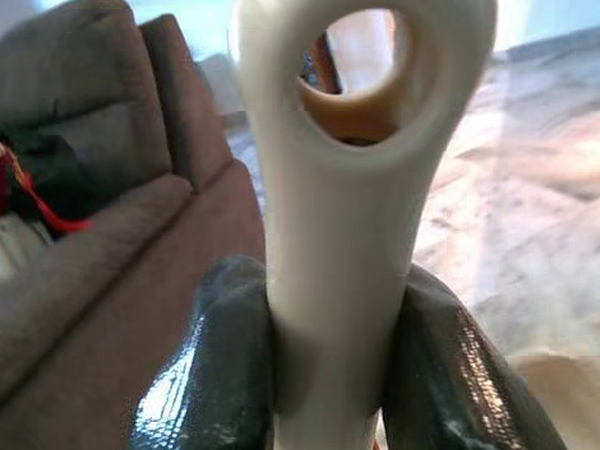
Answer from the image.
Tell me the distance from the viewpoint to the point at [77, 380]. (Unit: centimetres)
83.5
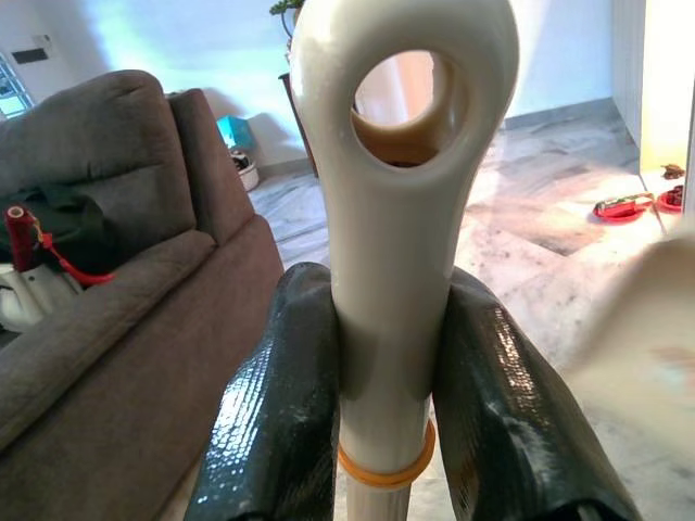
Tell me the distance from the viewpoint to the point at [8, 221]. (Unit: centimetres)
78.1
